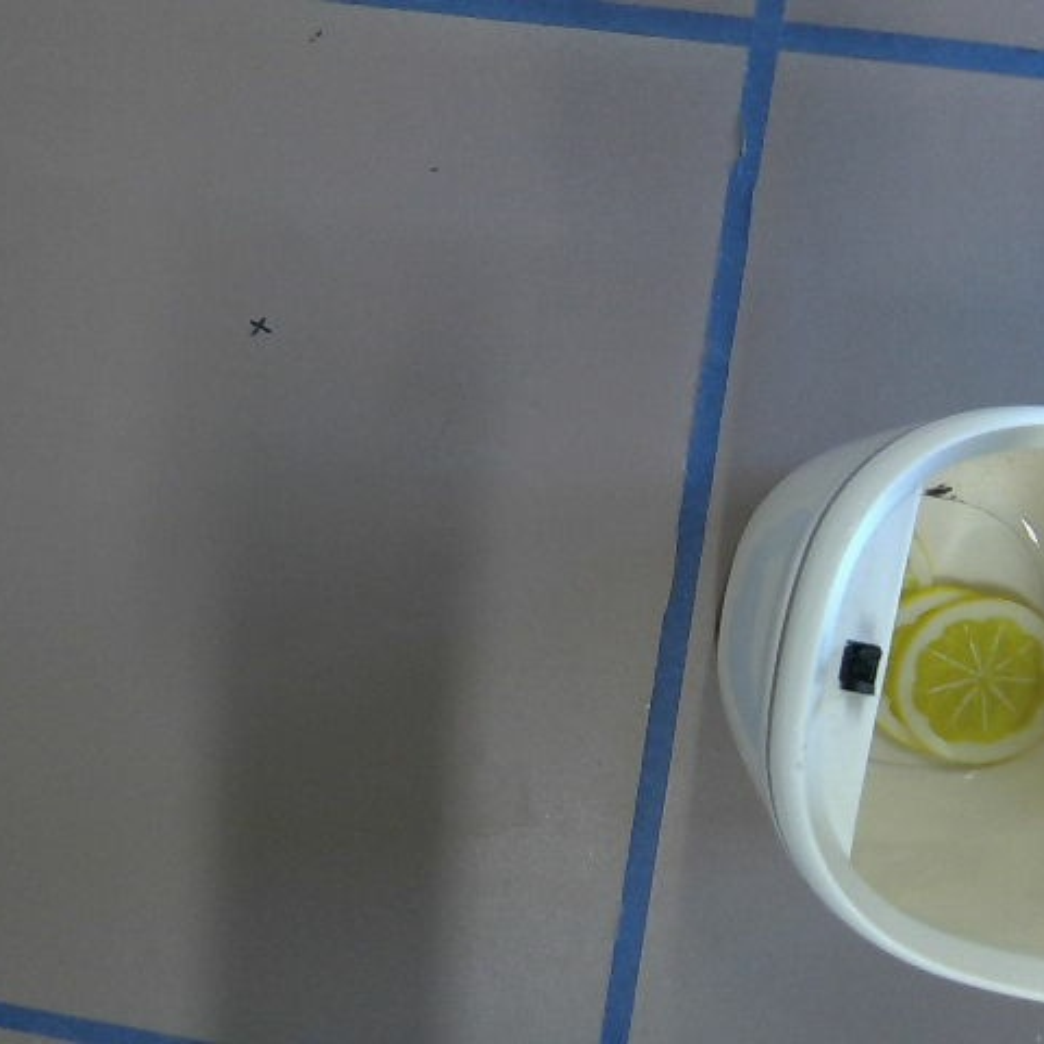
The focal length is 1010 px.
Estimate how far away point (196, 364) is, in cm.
37.1
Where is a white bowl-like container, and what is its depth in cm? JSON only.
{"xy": [1027, 875], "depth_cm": 30.3}
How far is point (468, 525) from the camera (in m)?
0.366
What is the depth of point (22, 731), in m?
0.382
